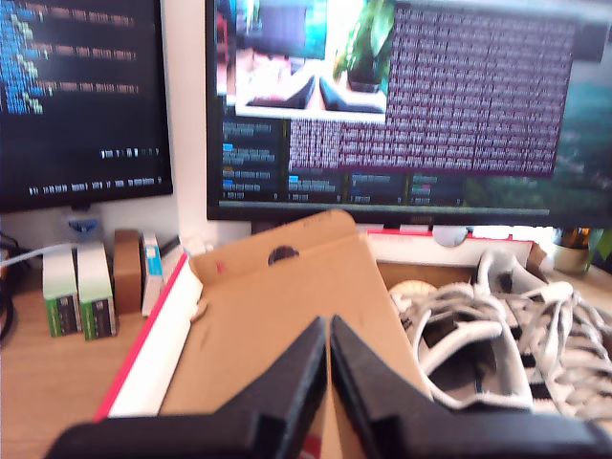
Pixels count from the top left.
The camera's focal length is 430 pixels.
Compare the depth of the point at (x=382, y=238) and the white shoes at (x=497, y=335). Which is farther? point at (x=382, y=238)
Can you tell me whether the point at (x=389, y=390) or the point at (x=137, y=324) is closer to the camera? point at (x=389, y=390)
How far apart, point to point, are the point at (x=250, y=159) and the white shoes at (x=497, y=335)? In meters, please. 0.33
Give an estimate of the distance between the point at (x=382, y=238) and the point at (x=137, y=324). In meters, please. 0.30
Find the distance between the point at (x=502, y=197) and the point at (x=264, y=278). In meters, please. 0.33
